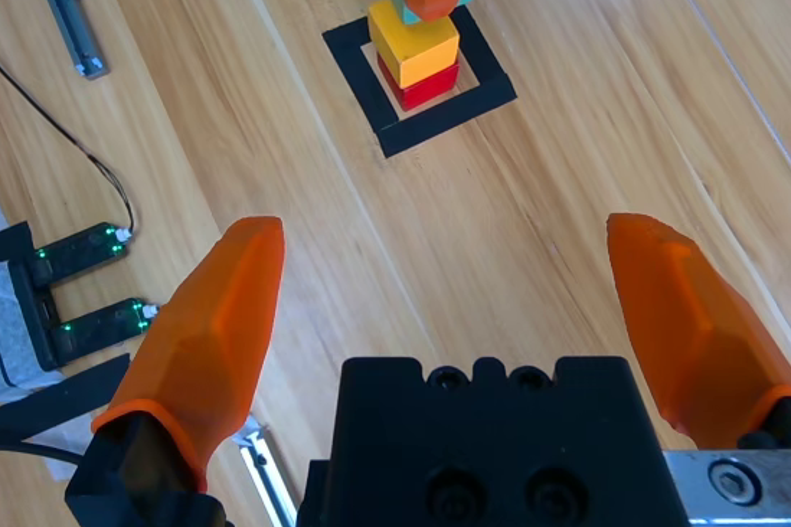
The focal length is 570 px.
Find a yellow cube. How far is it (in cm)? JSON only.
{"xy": [417, 51], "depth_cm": 31.3}
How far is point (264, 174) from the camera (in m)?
0.38
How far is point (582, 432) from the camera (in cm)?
7.1
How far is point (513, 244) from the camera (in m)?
0.38
